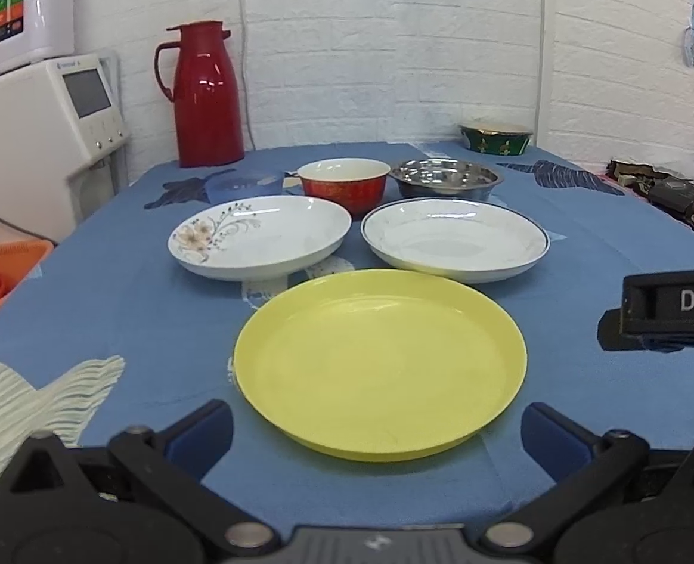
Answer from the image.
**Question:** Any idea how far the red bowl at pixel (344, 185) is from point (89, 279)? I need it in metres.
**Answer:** 0.291

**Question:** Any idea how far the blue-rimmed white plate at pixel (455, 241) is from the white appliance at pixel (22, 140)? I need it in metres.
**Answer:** 0.770

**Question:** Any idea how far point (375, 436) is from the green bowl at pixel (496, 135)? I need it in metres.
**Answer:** 0.744

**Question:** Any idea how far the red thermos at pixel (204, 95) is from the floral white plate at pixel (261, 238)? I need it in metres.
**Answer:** 0.474

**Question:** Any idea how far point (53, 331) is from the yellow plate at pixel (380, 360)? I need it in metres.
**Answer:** 0.284

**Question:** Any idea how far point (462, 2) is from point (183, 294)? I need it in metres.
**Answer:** 0.857

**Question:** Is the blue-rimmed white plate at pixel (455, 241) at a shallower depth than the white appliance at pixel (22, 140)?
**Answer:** Yes.

